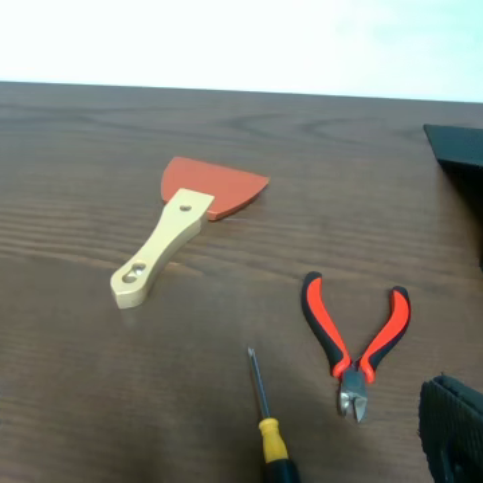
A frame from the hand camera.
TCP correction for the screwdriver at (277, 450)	1.4 inches to the right, 4.6 inches down
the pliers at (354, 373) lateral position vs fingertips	3.4 inches to the right
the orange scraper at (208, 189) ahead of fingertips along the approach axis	11.7 inches
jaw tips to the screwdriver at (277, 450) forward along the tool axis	3.1 inches
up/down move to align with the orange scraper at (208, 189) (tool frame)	2.2 inches down
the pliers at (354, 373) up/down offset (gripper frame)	4.3 inches down
